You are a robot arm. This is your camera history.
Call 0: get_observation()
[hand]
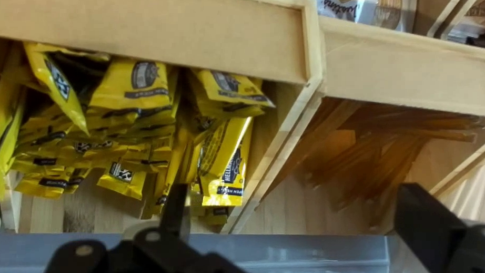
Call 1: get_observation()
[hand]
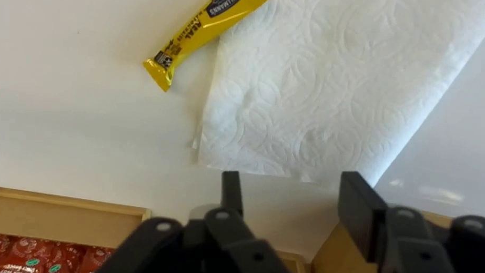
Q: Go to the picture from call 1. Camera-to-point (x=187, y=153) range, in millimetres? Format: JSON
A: {"value_mm": 339}
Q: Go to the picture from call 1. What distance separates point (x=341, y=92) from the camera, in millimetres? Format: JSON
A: {"value_mm": 301}
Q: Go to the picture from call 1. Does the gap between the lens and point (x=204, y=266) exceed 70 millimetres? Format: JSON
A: {"value": true}
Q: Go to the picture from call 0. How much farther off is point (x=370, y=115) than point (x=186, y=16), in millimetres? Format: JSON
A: {"value_mm": 111}
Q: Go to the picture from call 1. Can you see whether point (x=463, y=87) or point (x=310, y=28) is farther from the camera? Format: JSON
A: {"value": "point (x=463, y=87)"}
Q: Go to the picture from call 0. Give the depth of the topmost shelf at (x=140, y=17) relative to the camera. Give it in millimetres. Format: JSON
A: {"value_mm": 177}
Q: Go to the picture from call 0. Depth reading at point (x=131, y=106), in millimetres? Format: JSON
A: {"value_mm": 142}
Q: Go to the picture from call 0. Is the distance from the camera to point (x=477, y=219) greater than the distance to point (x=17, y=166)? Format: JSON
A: {"value": true}
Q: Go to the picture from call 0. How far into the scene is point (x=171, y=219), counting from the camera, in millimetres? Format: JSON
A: {"value_mm": 126}
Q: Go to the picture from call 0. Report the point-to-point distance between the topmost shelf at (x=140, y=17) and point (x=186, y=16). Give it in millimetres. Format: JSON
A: {"value_mm": 22}
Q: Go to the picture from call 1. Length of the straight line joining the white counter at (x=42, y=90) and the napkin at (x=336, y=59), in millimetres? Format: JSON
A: {"value_mm": 225}
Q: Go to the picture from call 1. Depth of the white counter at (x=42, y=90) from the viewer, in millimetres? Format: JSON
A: {"value_mm": 294}
